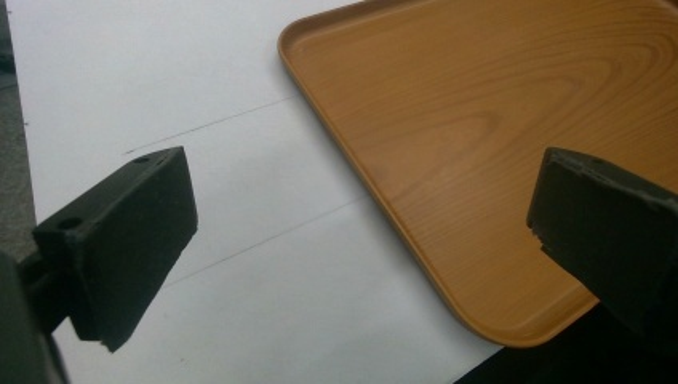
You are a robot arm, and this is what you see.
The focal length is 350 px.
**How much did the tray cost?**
I can't tell the tray's price from a photo.

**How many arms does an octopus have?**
Eight arms

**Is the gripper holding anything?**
No, the gripper's fingers are open with nothing held between them.

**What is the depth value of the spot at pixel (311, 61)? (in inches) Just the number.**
10.3

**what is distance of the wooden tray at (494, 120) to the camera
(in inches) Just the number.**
9.7

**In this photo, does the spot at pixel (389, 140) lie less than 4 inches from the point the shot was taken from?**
No.

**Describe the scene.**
A brown tray with a wood-grain pattern and rounded corners lies on a white surface marked with thin, faint lines. Two dark gripper fingers reach in from the left and right sides. Part of a grey floor-like area shows at the far left, and a dark area is at the bottom right.

